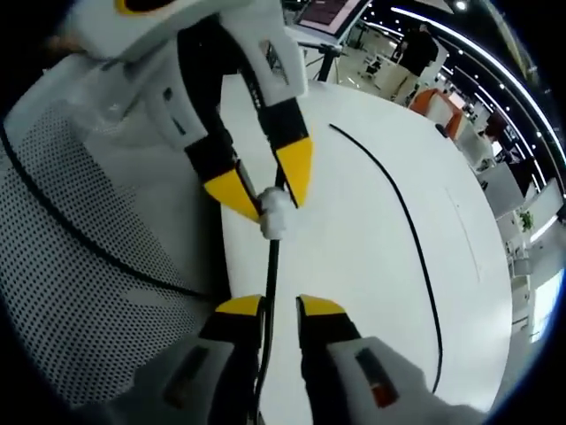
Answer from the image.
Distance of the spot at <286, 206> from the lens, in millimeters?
~119 mm
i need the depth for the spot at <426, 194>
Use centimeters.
~33.1 cm
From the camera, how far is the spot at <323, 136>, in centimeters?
~33.2 cm
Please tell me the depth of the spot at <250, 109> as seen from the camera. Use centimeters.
~33.7 cm
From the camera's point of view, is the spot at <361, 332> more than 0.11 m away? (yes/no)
yes
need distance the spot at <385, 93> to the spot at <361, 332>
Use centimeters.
~360.4 cm
